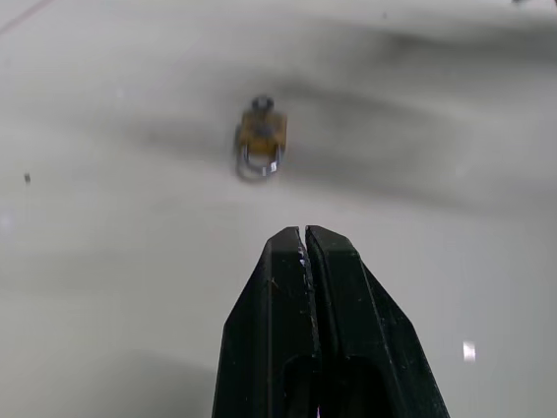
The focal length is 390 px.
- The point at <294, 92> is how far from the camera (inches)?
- Somewhere near 9.0 inches.
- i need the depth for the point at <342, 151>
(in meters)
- 0.204 meters from the camera.
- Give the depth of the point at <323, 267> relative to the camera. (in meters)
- Approximately 0.075 meters.
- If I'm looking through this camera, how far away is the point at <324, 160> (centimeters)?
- Maybe 19.8 centimeters.
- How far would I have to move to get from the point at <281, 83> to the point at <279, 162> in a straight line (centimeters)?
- The distance is about 6.7 centimeters.
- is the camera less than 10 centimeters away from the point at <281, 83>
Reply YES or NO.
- NO
